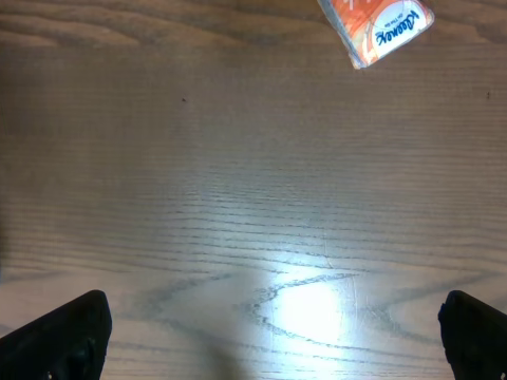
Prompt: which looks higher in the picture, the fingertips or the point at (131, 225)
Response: The point at (131, 225) is higher in the picture.

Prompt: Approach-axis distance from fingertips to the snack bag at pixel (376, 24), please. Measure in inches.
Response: 6.5 in ahead.

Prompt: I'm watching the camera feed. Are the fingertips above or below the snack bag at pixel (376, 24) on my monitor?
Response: In the picture, the fingertips are below the snack bag at pixel (376, 24).

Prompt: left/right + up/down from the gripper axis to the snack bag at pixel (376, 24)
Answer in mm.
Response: Go 66 mm to the right and 72 mm up.

